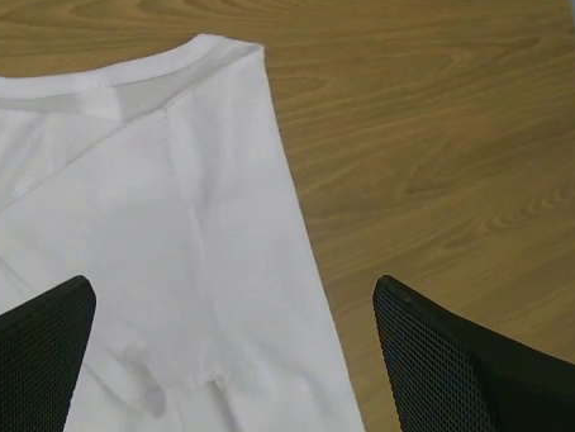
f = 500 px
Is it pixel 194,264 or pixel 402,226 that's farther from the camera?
pixel 402,226

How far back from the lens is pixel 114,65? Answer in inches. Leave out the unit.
12.8

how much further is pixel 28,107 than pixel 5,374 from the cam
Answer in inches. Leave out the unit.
8.0

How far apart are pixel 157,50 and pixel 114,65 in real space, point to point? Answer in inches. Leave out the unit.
1.3

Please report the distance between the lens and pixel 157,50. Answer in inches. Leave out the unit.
13.5

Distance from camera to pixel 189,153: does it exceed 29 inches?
No.

